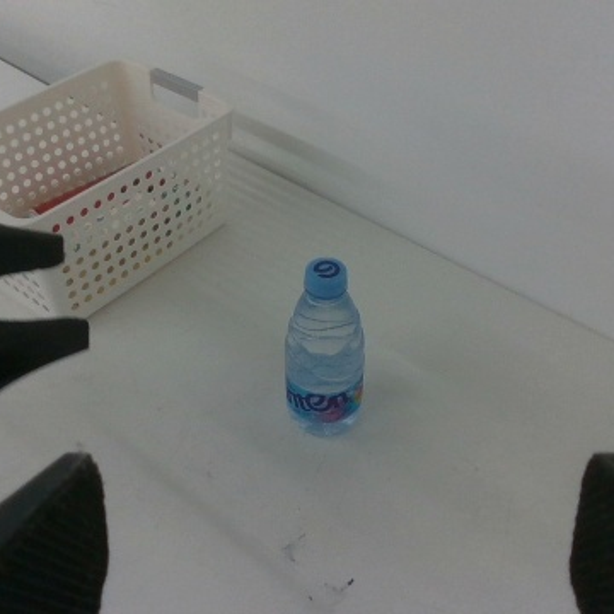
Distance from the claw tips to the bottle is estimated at 44 cm.
